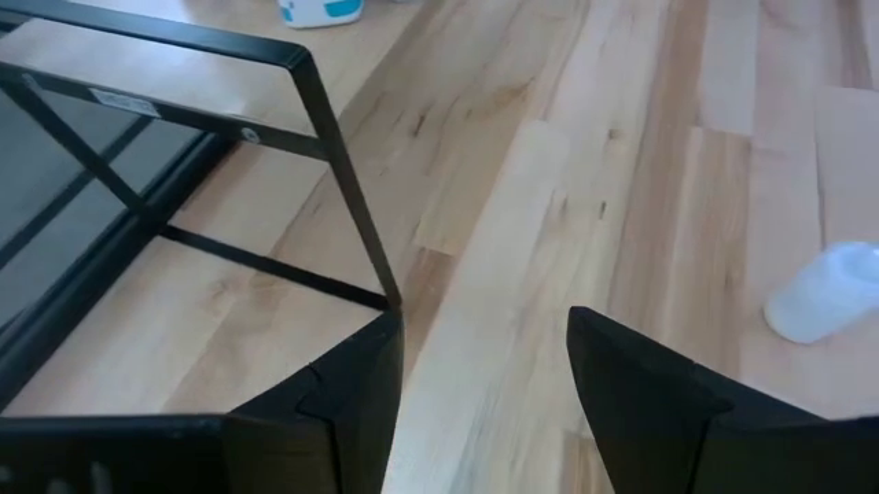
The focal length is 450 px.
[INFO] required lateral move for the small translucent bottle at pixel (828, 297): right
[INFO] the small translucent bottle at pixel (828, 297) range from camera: 21.6 centimeters
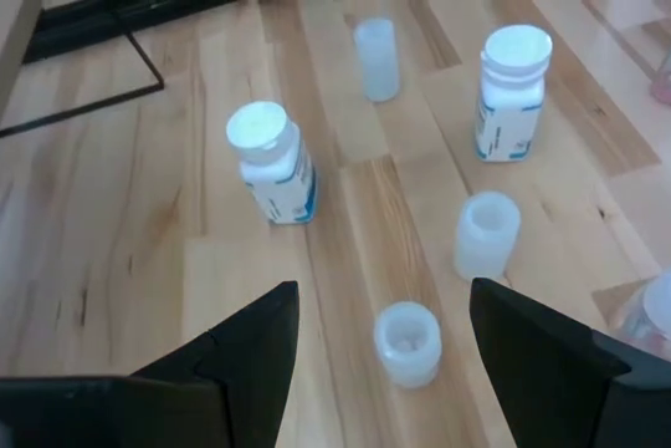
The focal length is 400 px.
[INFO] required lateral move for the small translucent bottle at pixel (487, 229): right
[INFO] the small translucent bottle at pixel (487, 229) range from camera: 21.2 centimeters
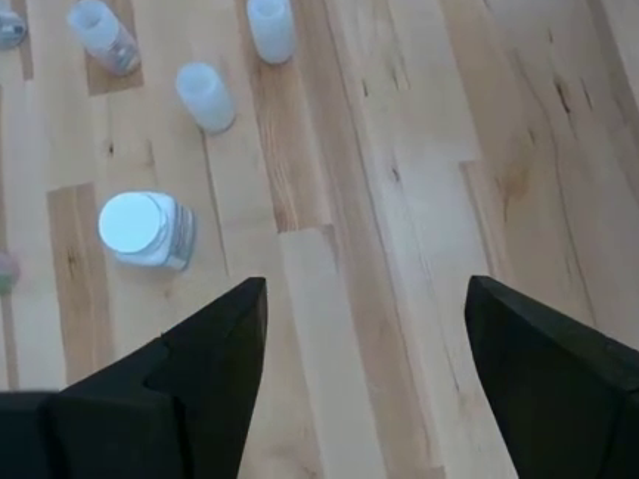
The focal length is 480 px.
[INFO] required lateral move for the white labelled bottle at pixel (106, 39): left
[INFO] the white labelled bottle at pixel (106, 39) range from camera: 35.3 centimeters
